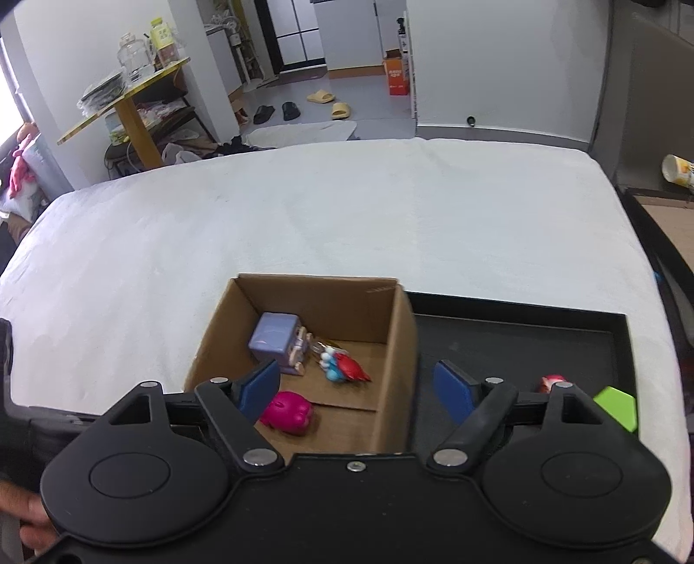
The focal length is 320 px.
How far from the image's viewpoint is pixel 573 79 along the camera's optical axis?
97.1 centimetres

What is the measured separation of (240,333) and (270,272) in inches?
5.87

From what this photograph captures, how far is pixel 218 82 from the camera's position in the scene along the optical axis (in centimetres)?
147.1

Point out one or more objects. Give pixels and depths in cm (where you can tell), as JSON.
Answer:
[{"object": "glass jar", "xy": [133, 54]}, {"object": "bottle", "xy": [161, 32]}, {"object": "yellow side table", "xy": [129, 93], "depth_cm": 61.5}, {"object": "orange carton", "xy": [397, 77], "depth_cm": 172.5}]

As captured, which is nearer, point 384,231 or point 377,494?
point 377,494

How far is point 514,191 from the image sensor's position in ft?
1.434

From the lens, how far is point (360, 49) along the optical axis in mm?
2040

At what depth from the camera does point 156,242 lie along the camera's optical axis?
51.7 cm

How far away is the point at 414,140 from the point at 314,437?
53.6 centimetres

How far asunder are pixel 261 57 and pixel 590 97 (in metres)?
2.842

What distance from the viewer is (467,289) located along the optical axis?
13.86 inches

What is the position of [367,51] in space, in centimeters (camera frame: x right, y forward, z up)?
(8.9, 204.6, 185.4)

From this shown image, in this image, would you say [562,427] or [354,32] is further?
[354,32]

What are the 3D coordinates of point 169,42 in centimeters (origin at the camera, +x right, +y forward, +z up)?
(-61.2, 69.9, 80.9)

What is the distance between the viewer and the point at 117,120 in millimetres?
1180

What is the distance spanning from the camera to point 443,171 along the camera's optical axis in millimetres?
495

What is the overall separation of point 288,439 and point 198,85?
1.783m

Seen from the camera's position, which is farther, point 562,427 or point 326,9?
point 326,9
